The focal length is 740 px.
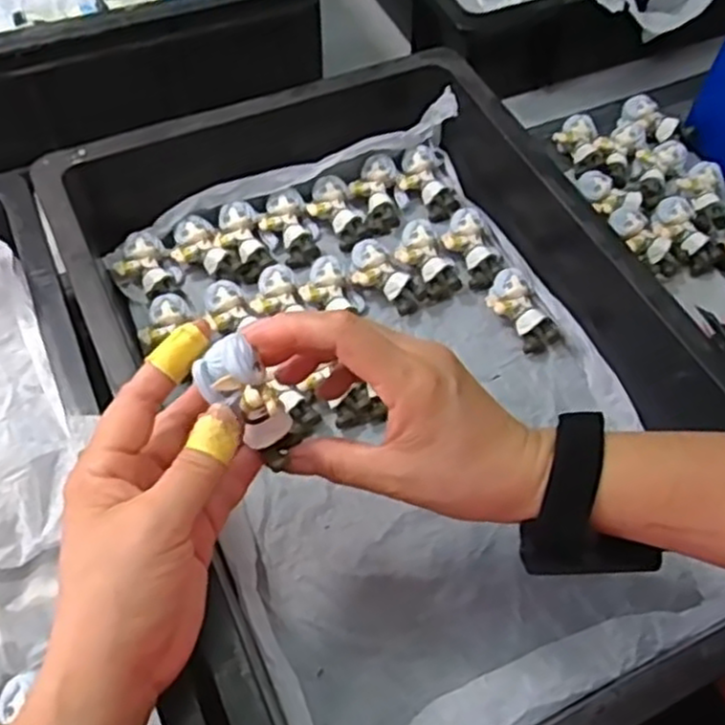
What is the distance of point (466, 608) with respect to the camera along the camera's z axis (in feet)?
1.359

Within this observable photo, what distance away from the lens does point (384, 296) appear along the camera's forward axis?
540 millimetres

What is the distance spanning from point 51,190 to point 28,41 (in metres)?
0.115

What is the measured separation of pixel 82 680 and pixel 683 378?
342 millimetres

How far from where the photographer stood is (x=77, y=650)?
252mm

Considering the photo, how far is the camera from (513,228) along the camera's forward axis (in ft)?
1.822

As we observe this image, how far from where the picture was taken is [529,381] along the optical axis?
19.83 inches

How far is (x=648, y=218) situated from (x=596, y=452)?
12.11 inches

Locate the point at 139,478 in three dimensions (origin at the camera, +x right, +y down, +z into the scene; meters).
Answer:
(-0.091, 0.048, 0.302)

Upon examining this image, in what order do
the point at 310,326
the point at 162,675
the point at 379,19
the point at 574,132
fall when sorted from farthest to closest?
the point at 379,19 > the point at 574,132 > the point at 310,326 > the point at 162,675

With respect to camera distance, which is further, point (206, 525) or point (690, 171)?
point (690, 171)

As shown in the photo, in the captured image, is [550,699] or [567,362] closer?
[550,699]

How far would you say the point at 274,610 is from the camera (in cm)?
40.9

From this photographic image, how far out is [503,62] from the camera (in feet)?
2.122

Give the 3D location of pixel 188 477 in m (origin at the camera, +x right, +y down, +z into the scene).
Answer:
(-0.066, 0.045, 0.284)

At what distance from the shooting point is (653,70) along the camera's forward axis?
708 millimetres

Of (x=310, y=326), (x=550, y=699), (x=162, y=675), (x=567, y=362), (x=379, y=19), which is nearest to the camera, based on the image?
(x=162, y=675)

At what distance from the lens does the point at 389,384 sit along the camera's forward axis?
311 mm

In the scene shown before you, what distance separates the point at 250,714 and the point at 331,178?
40.0 cm

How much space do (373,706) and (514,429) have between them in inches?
6.73

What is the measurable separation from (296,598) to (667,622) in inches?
8.05

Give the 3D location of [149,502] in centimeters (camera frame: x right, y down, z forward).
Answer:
(-7.8, 5.2, 27.2)

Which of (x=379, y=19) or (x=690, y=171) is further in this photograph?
(x=379, y=19)
